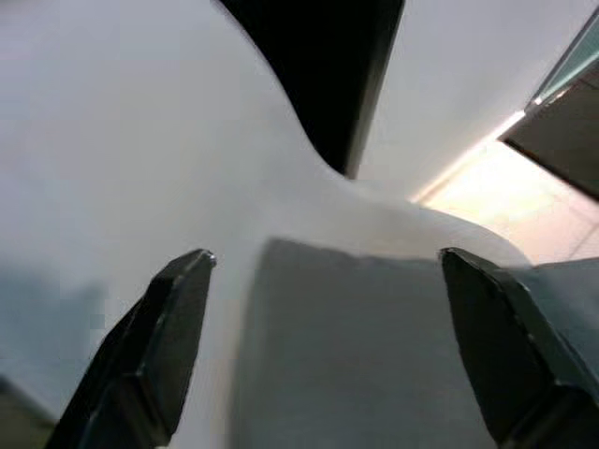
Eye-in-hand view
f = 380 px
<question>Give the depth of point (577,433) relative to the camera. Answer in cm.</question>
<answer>approximately 6.8 centimetres</answer>
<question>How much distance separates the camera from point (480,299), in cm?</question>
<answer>approximately 9.0 centimetres</answer>
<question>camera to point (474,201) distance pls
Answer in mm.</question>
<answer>approximately 1027 millimetres</answer>
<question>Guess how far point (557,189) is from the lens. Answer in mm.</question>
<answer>approximately 1064 millimetres</answer>
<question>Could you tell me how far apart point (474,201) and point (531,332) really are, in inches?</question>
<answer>approximately 41.2 inches</answer>
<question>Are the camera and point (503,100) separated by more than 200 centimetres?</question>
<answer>no</answer>
